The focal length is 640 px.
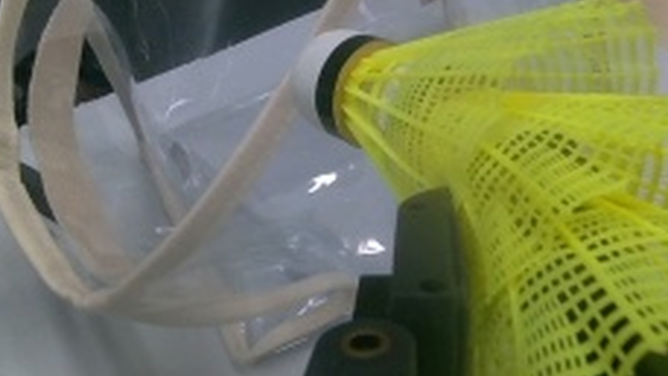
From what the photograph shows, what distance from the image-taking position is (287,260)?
0.36 meters

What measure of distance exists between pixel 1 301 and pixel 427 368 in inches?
14.77

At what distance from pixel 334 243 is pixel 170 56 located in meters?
0.17

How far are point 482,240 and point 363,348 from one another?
0.097 feet

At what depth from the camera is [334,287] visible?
0.974 feet

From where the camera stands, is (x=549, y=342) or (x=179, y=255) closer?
(x=549, y=342)

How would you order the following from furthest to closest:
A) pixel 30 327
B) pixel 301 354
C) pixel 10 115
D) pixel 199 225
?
pixel 30 327, pixel 301 354, pixel 10 115, pixel 199 225

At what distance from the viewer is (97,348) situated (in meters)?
0.35

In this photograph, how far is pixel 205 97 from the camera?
0.48 metres

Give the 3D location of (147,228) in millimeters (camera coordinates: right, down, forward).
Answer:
(-110, 25, 401)

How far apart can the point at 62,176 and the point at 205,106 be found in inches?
7.88

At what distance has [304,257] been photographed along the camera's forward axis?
14.02 inches

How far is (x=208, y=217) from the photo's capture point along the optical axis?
0.20m

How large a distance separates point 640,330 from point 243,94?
1.401 ft

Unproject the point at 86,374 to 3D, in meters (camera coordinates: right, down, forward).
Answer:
(-0.125, 0.096, 0.344)

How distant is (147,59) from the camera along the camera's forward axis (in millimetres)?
413

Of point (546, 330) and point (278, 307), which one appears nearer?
point (546, 330)

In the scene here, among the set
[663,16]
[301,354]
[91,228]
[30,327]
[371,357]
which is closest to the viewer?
[371,357]

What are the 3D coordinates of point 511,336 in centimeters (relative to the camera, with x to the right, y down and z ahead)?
(2.3, 1.9, 7.9)

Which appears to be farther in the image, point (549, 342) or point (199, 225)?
point (199, 225)

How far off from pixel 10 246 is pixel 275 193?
16.5cm

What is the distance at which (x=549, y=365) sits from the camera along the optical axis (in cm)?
7.2

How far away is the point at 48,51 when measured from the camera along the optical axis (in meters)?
0.29
